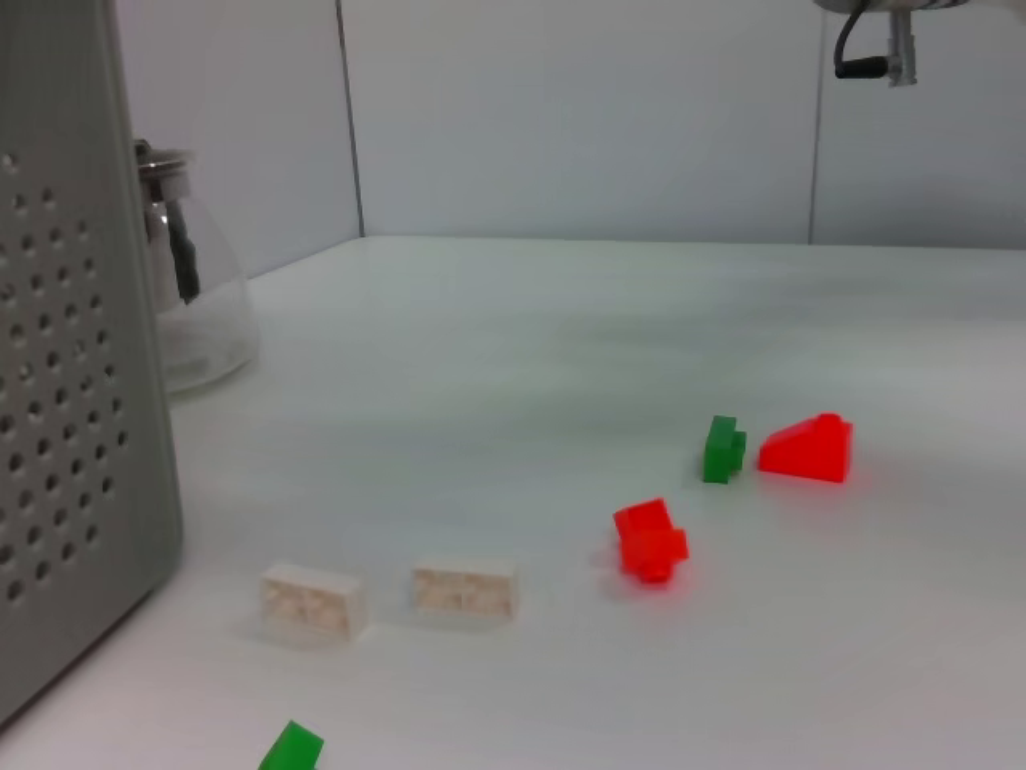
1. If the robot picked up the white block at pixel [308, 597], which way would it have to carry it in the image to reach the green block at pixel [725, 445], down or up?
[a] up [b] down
[a] up
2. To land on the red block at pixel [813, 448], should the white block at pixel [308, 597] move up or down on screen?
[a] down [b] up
[b] up
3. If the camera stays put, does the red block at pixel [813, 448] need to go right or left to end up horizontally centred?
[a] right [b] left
[b] left
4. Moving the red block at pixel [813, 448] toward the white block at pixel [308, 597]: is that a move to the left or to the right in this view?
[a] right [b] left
[b] left
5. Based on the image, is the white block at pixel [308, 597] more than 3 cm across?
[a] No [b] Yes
[a] No
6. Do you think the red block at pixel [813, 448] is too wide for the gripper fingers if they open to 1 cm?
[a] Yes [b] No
[a] Yes
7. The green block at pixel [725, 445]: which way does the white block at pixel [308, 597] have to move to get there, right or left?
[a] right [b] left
[a] right
